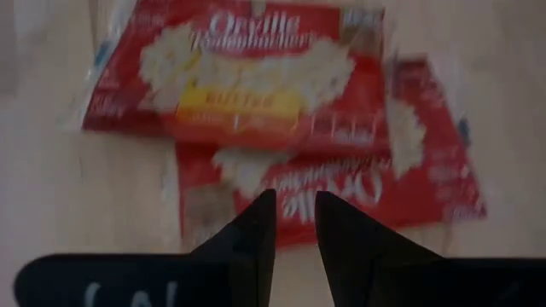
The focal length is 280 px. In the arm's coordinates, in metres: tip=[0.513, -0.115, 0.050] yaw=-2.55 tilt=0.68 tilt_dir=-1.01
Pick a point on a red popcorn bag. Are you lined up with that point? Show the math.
Red popcorn bag: pixel (241, 73)
Spot straight below the gripper: (292, 216)
Error right in the image: about -0.029 m
Error up in the image: about 0.084 m
Image right, in the arm's axes = (cos(yaw), sin(yaw)) = (cos(-2.55), sin(-2.55)) = (-0.830, -0.558)
Image up, in the arm's axes = (-sin(yaw), cos(yaw)) = (0.558, -0.830)
Move = error right * image right + error up * image up = -0.029 * (-0.830, -0.558) + 0.084 * (0.558, -0.830) = (0.071, -0.054) m
New position = tip + move = (0.513, -0.115) + (0.071, -0.054) = (0.584, -0.169) m
Distance to move = sqrt(0.071^2 + (-0.054)^2) = 0.089 m
Lined up (within 0.02 m)? 0.089 >= 0.02, so no
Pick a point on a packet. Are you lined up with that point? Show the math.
Packet: pixel (412, 187)
Spot straight below the gripper: (292, 216)
Error right in the image: about 0.070 m
Error up in the image: about 0.017 m
Image right, in the arm's axes = (cos(yaw), sin(yaw)) = (cos(-2.55), sin(-2.55)) = (-0.830, -0.558)
Image up, in the arm's axes = (-sin(yaw), cos(yaw)) = (0.558, -0.830)
Move = error right * image right + error up * image up = 0.070 * (-0.830, -0.558) + 0.017 * (0.558, -0.830) = (-0.049, -0.053) m
New position = tip + move = (0.513, -0.115) + (-0.049, -0.053) = (0.464, -0.168) m
Distance to move = sqrt((-0.049)^2 + (-0.053)^2) = 0.072 m
Lined up (within 0.02 m)? 0.072 >= 0.02, so no
